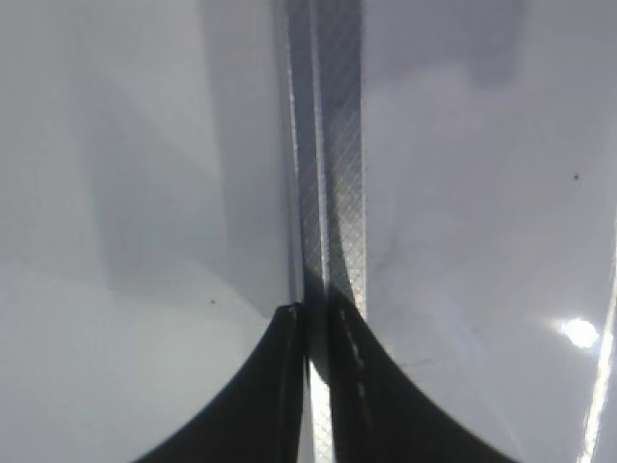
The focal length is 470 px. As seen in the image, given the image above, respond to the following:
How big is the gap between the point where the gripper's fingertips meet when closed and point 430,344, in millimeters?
29

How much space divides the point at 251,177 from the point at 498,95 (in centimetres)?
5.6

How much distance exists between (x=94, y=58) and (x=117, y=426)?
8.9cm

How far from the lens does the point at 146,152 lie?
3.91 inches

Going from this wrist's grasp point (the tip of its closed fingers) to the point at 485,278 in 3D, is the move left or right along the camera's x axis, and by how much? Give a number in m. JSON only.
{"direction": "right", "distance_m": 0.041}

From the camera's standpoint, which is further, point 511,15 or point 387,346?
point 387,346

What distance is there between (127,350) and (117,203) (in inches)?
1.46

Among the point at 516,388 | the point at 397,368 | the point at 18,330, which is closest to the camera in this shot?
the point at 397,368

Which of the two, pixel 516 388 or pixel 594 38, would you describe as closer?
pixel 594 38

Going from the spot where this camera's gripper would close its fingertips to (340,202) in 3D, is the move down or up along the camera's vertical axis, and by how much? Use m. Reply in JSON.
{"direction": "up", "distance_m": 0.035}

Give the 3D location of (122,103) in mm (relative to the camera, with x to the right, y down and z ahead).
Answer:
(-37, -22, 96)

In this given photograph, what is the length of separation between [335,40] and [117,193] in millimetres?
55

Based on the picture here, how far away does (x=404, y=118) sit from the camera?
10.0 centimetres

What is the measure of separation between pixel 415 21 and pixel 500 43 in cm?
1.9

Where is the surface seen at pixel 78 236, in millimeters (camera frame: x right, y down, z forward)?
(-50, 5, 103)

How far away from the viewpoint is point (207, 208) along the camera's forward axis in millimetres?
106

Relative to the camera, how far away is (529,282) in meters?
0.120

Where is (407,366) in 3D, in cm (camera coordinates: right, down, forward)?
(2.6, 3.9, 12.4)

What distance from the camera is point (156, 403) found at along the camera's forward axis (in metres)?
0.121

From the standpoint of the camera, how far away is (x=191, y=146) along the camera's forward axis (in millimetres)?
100

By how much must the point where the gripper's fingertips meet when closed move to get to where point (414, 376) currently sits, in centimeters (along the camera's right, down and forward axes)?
(2.6, 1.1, 0.5)

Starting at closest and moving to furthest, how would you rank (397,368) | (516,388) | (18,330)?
(397,368), (18,330), (516,388)

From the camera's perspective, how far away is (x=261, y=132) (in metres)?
0.099

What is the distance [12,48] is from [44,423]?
0.087 meters

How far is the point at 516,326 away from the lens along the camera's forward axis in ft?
0.406

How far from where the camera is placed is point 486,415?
13.5cm

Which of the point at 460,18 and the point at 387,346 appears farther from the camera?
the point at 387,346
